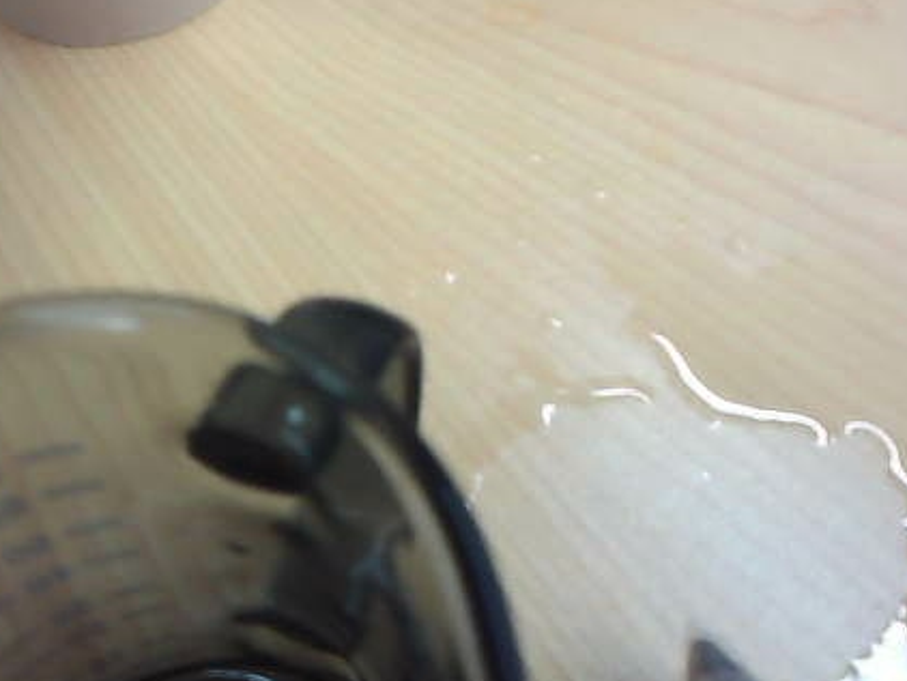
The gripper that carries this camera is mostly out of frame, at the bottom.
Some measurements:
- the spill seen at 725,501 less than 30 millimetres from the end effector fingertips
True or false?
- false
